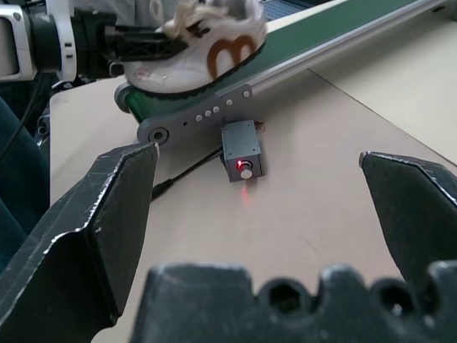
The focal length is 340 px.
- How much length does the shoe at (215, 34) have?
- 0.153m
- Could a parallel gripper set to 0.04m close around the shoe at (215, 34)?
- no
